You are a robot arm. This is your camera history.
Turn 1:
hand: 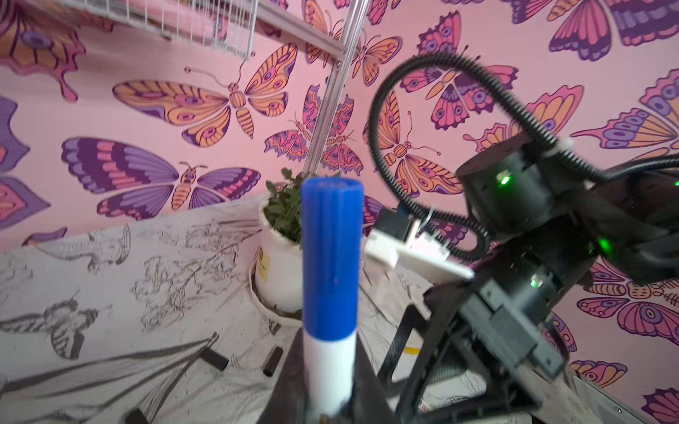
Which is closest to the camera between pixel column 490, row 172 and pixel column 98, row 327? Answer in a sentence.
Pixel column 490, row 172 is closer to the camera.
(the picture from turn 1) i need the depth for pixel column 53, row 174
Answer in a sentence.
It's about 34.5 cm away.
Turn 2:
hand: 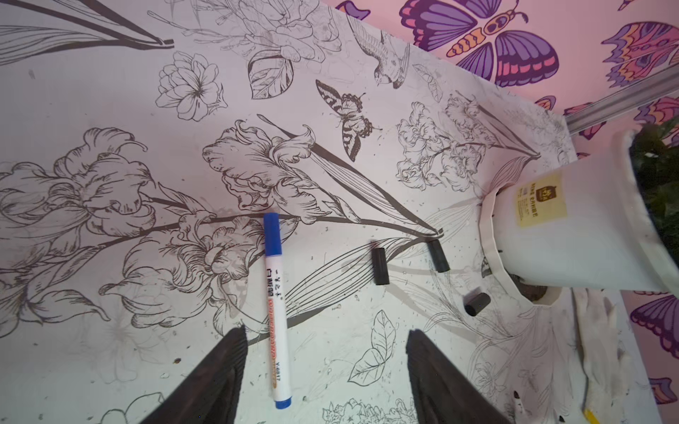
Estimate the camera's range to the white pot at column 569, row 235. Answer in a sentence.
I'd say 25.4 cm.
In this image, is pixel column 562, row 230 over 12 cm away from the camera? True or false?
True
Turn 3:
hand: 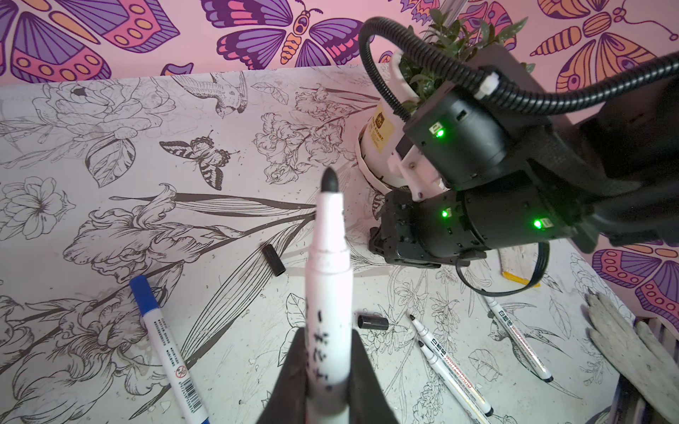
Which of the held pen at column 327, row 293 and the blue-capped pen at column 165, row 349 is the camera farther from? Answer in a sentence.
The blue-capped pen is further.
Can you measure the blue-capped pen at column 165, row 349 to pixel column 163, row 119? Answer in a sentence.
It comes to 26.8 cm.
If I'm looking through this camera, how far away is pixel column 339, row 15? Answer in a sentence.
It's roughly 45.5 cm from the lens.
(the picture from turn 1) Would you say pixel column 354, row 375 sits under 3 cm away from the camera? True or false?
False
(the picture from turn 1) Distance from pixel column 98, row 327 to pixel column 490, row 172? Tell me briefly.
~45.5 cm
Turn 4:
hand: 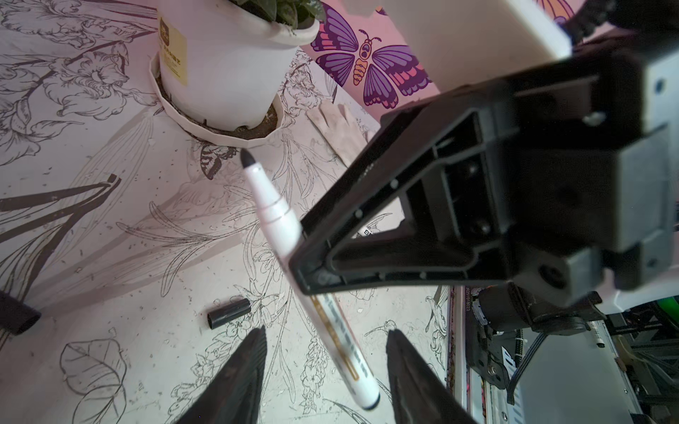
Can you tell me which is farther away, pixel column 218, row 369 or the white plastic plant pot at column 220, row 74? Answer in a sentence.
It would be the white plastic plant pot at column 220, row 74.
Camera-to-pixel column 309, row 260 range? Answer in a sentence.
The camera is 8.6 cm from pixel column 309, row 260.
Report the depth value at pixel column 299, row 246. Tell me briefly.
Looks like 9.2 cm.
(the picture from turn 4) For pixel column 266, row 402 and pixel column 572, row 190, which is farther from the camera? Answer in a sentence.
It's pixel column 266, row 402.
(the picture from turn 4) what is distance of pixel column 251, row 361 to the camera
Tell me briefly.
Depth: 7.6 cm.
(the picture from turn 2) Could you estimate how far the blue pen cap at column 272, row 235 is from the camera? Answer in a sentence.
I'd estimate 20.0 cm.
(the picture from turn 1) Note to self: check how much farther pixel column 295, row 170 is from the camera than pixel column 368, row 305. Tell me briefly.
Close to 31.0 cm.
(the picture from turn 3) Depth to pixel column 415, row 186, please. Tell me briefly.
25.8 cm, roughly.
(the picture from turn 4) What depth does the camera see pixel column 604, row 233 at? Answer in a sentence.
The camera is 6.5 cm from pixel column 604, row 233.
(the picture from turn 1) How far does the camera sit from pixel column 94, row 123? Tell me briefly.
About 35.6 cm.
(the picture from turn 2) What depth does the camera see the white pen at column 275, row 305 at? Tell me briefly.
About 18.9 cm.
